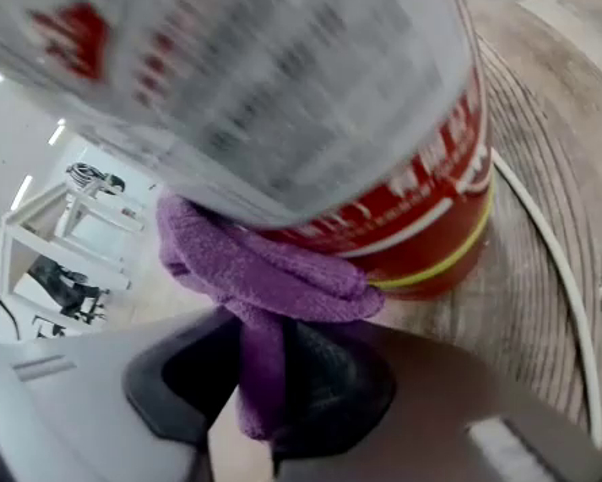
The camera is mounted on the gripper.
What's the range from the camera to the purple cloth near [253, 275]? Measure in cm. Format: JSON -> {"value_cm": 9.2}
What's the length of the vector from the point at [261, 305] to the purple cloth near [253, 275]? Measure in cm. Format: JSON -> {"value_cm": 1.4}
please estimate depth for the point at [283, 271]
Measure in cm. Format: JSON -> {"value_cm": 9.8}
